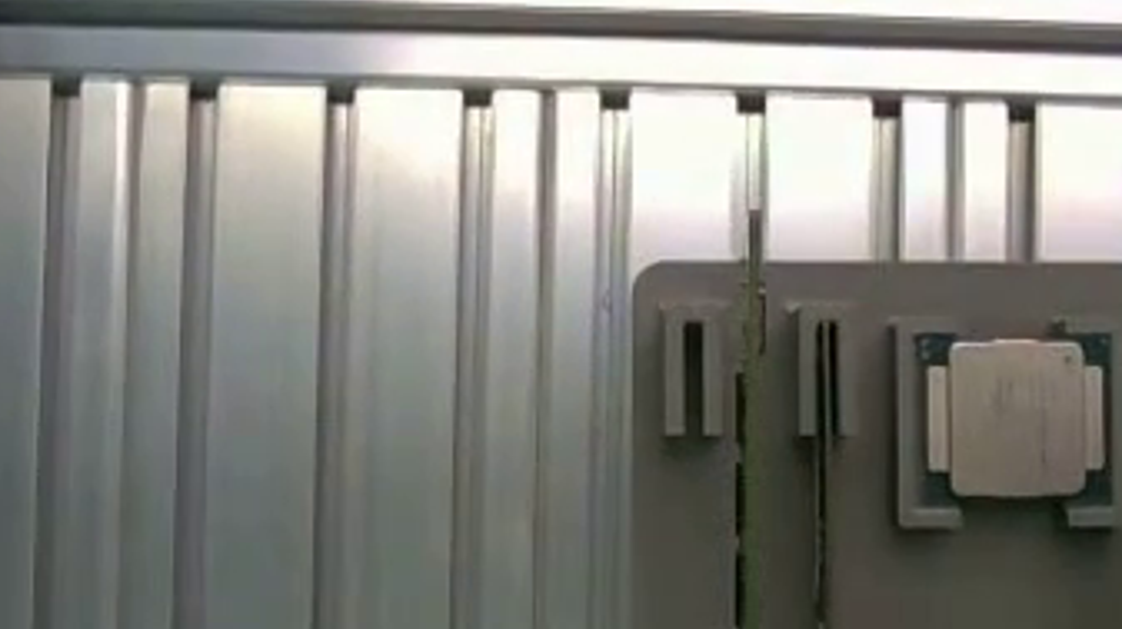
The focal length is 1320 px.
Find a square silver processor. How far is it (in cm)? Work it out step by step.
Location: (1013, 391)
Edges: (1017, 341), (1017, 497)
Apparent span = 497 − 341 = 156 px
Physical span ≈ 4.3 cm
Depth = focal length × physical span / apparent span = 1320 × 4.3 / 156 = 36.4 cm
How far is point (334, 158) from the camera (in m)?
0.382
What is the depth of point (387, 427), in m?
0.376
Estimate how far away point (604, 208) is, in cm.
38.1
